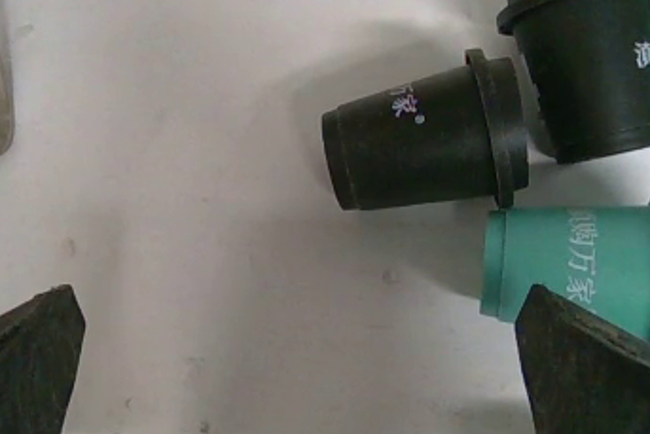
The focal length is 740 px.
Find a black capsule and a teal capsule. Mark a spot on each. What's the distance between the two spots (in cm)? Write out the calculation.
Black capsule: at (427, 129), depth ≈ 15.9 cm
Teal capsule: at (594, 266), depth ≈ 14.9 cm
Gap across the image ≈ 4.3 cm
Depth gap = 15.9 − 14.9 = 1.0 cm
Straight-line distance = √(gap across the image² + depth gap²) = √(4.3² + 1.0²) = 4.4 cm
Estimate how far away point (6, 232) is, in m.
0.193
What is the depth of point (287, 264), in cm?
18.4
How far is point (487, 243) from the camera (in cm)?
15.9
